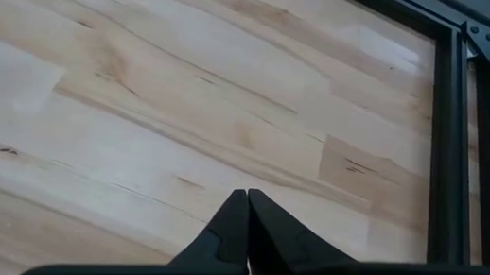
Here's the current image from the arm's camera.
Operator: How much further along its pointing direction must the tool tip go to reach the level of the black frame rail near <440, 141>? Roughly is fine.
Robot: 7 in
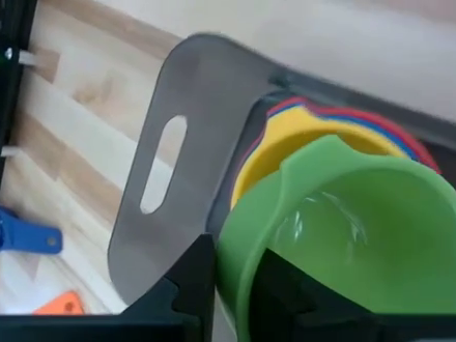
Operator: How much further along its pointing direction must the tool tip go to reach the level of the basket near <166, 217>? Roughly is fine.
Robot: 6 in
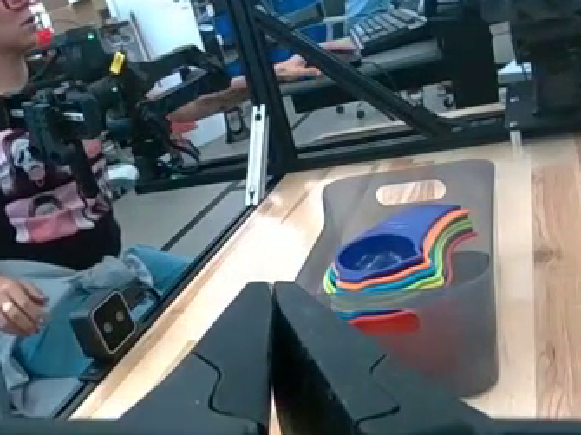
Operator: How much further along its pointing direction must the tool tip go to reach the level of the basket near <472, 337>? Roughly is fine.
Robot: 7 in
